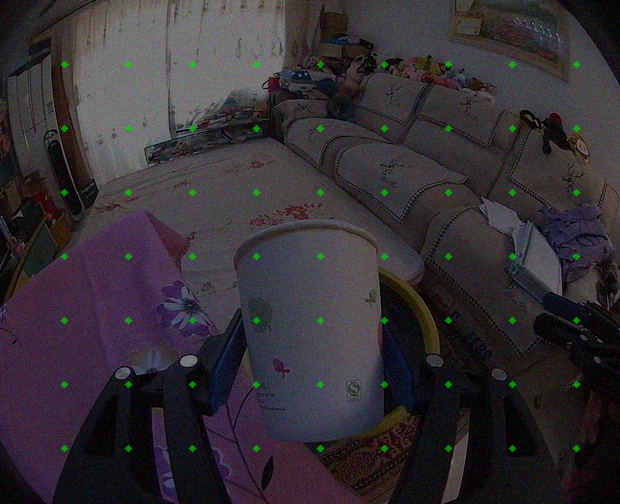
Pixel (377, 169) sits 112 cm from the camera.
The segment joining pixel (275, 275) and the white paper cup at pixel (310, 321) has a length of 2 cm.
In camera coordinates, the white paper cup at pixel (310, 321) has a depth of 8 cm.
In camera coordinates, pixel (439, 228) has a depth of 86 cm.
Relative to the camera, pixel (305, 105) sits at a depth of 175 cm.
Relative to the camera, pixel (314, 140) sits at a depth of 152 cm.
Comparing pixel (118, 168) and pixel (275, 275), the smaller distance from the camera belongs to pixel (275, 275).
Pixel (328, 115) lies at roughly 182 cm from the camera.
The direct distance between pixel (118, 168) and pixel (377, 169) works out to 254 cm.
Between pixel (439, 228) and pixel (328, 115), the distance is 150 cm.
